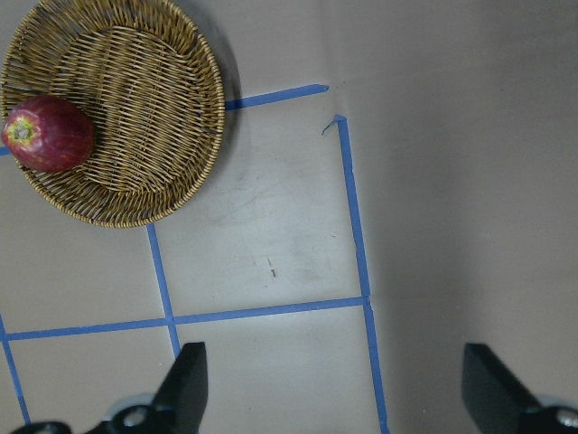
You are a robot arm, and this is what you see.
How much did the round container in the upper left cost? Can't tell from the photo
Where along the depth axis is the basket at (154,108), counting from the camera? Give it in mm. 462
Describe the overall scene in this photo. A round woven basket holding a dark red, rounded item sits at the upper left of a pale, flat surface. Strips of blue tape mark out a rough grid on that surface. Two dark gripper fingers show at the bottom edge of the view.
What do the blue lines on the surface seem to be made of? Strips of adhesive tape
